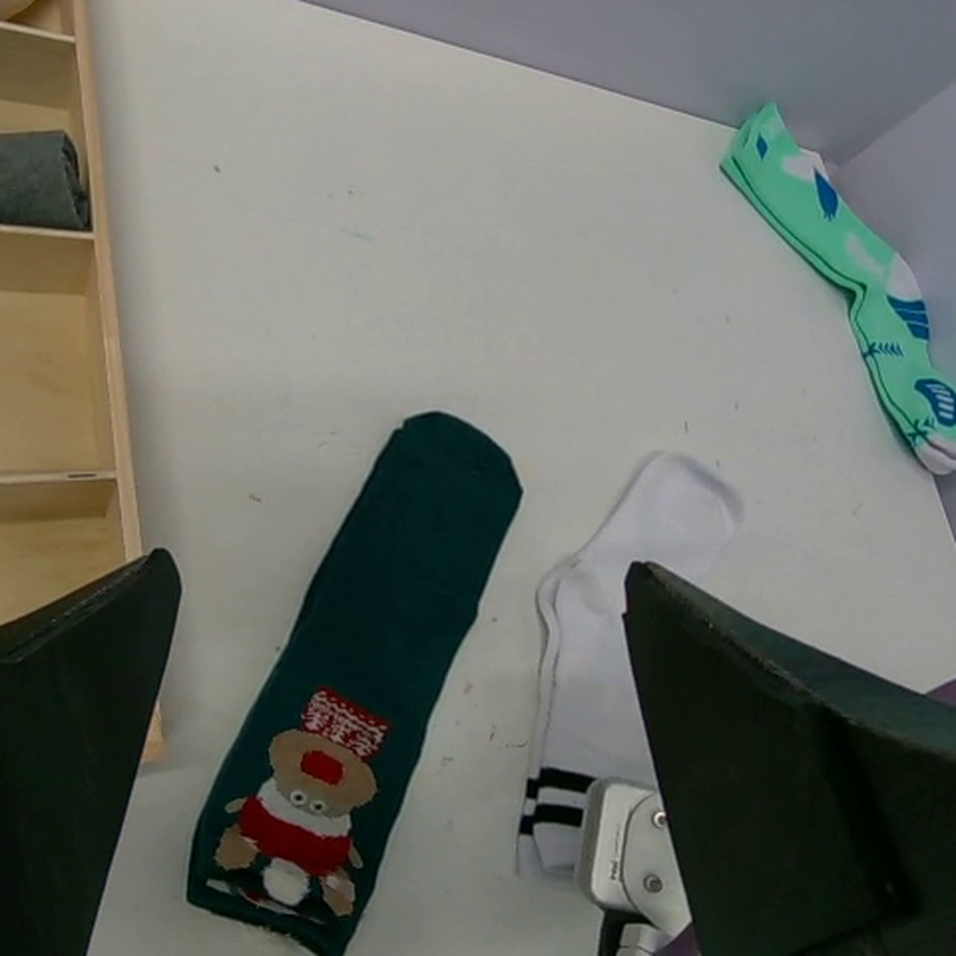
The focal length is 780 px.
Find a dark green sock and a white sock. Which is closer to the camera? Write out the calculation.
Dark green sock: at (305, 797), depth ≈ 34.8 cm
White sock: at (678, 516), depth ≈ 51.1 cm
Compare the depths: 34.8 < 51.1
Answer: dark green sock
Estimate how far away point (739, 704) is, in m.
0.094
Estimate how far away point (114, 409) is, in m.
0.326
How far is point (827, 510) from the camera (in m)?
0.596
